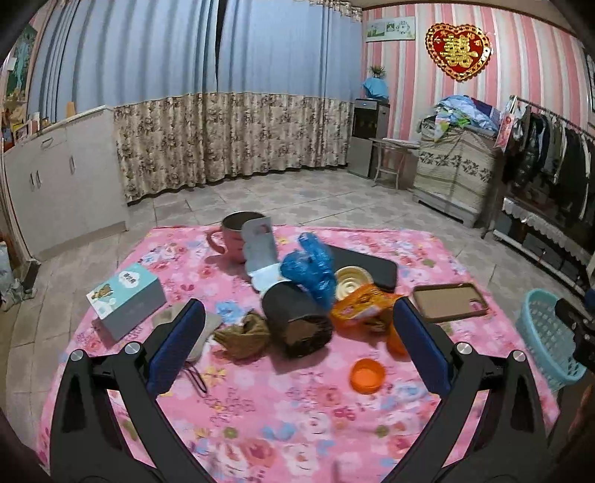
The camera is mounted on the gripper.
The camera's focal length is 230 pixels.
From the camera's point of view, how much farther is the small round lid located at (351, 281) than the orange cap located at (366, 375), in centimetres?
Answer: 12.7
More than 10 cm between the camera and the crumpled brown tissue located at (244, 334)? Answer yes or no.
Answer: yes
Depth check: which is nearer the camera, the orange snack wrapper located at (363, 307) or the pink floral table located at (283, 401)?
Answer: pink floral table
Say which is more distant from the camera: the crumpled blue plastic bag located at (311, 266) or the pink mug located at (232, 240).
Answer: pink mug
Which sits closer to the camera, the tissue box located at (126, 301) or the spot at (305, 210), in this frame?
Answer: tissue box located at (126, 301)
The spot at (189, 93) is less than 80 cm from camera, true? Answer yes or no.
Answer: no
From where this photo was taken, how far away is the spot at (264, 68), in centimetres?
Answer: 195.2
